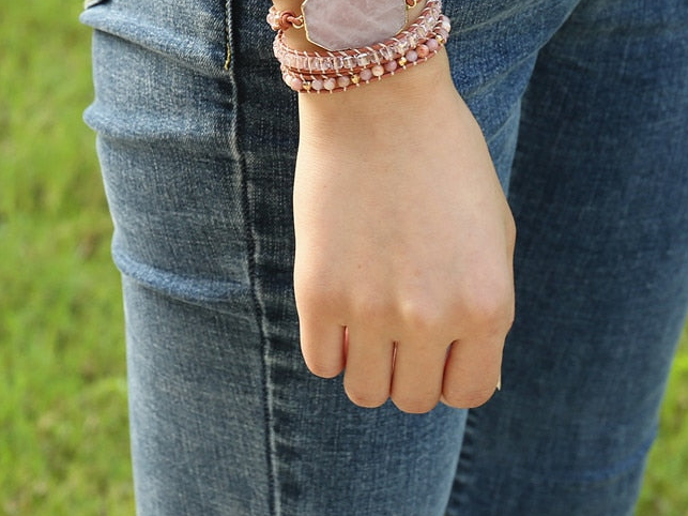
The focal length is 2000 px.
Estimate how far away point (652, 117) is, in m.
1.002
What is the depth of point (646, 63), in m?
0.989
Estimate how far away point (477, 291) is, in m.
0.755
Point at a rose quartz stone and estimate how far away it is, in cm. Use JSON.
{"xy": [354, 12], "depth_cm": 74.2}
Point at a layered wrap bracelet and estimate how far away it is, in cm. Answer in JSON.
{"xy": [353, 13], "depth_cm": 74.2}
